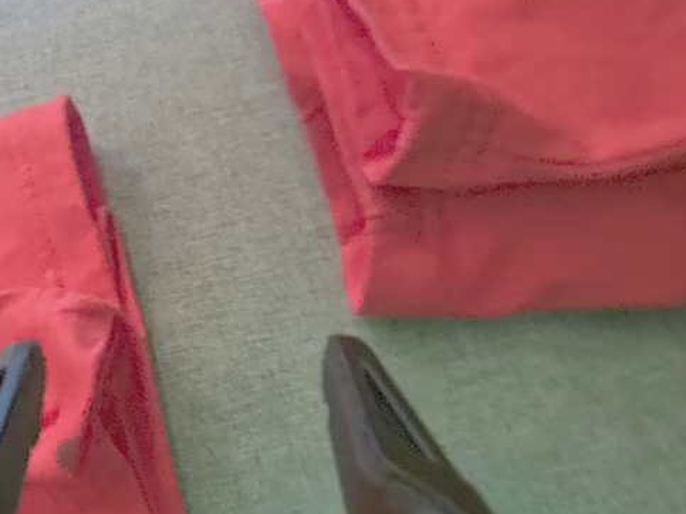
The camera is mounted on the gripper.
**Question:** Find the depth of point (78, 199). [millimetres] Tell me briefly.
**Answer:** Point (78, 199) has a depth from the camera of 159 mm.

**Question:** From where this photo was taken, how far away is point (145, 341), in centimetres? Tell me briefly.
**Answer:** Looking through the camera, point (145, 341) is about 15.1 cm away.

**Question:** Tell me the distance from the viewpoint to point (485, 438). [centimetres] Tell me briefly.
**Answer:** The camera is separated from point (485, 438) by 14.8 cm.

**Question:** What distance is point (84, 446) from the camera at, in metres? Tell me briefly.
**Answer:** In camera coordinates, point (84, 446) has a depth of 0.130 m.

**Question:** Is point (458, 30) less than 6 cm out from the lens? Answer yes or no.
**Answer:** no

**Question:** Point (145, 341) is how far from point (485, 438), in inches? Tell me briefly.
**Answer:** In the real scene, point (485, 438) and point (145, 341) are separated by 2.9 in, point to point.

